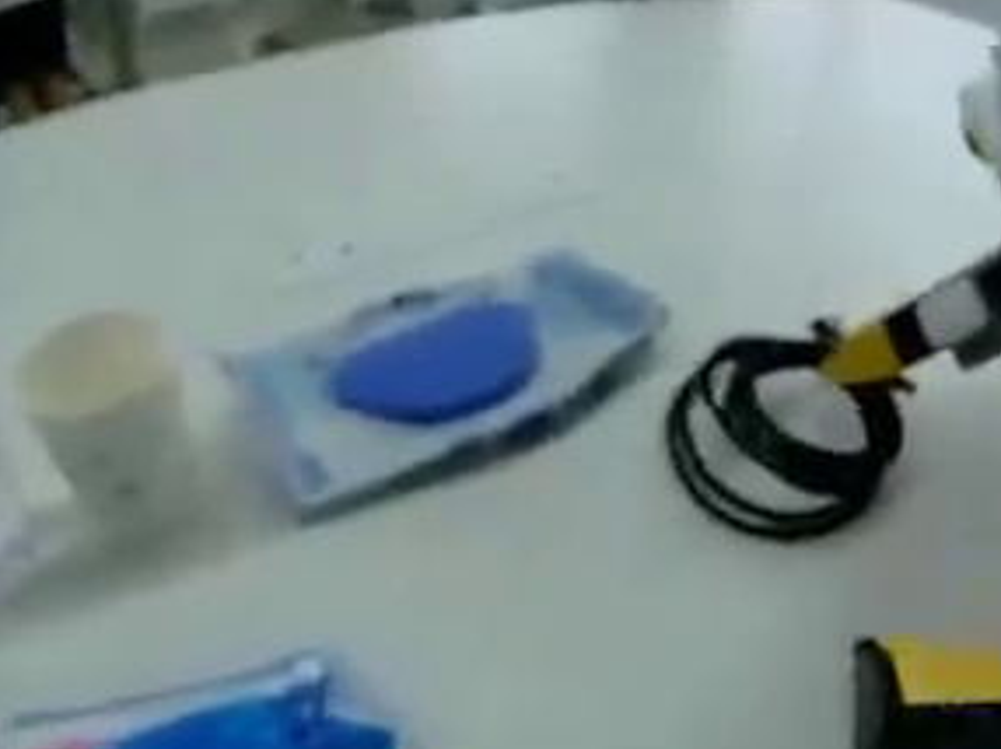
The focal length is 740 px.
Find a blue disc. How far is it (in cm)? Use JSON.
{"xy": [460, 362], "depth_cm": 36.6}
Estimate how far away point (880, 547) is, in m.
0.26
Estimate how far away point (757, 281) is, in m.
0.43
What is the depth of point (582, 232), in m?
0.49
